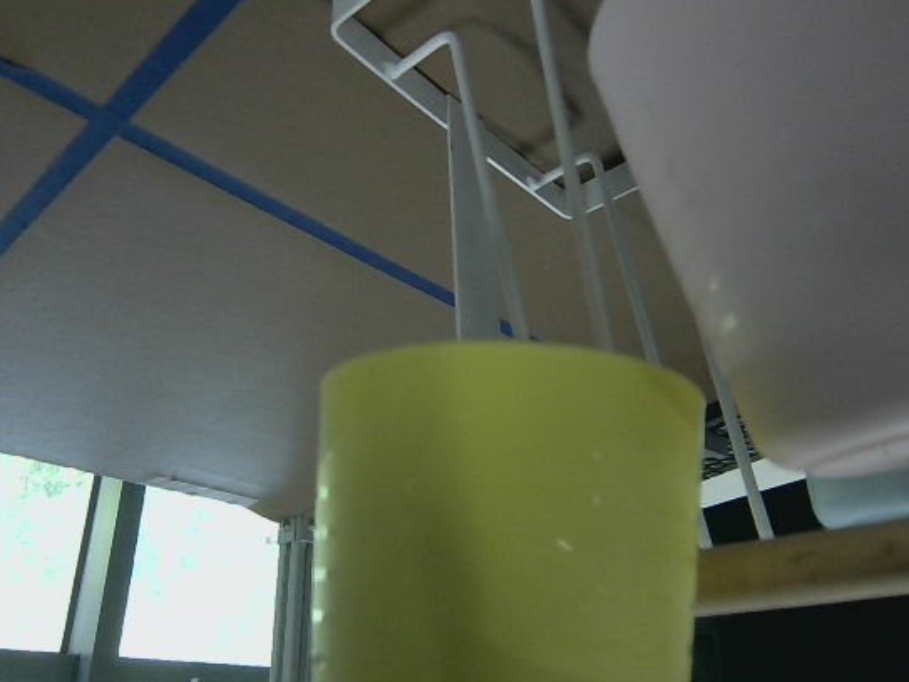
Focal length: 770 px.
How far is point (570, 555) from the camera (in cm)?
8.4
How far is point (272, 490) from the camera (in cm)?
68.3
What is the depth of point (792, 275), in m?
0.108
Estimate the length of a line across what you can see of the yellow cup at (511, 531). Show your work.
True size ≈ 4.9 cm
Opposite edges: (315, 531), (697, 531)
Apparent size = 697 − 315 = 382 px
